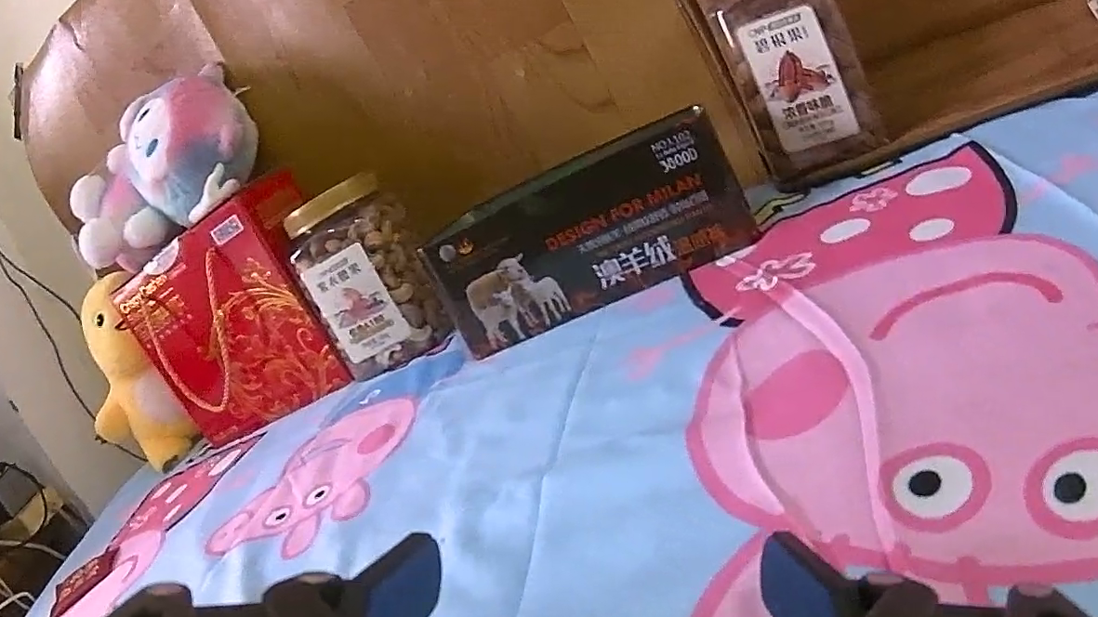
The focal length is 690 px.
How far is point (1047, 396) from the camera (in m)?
0.18
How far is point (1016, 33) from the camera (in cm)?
45.5
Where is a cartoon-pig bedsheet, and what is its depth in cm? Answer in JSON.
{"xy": [1057, 348], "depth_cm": 19.1}
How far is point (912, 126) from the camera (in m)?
0.44
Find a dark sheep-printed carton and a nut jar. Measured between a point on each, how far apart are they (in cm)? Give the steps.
Dark sheep-printed carton: at (649, 205), depth ≈ 39.7 cm
Nut jar: at (767, 0), depth ≈ 41.0 cm
Difference in the image plane ≈ 17.7 cm
Depth difference = 41.0 − 39.7 = 1.3 cm
Distance = √(difference in the image plane² + depth difference²) = √(17.7² + 1.3²) = 17.7 cm
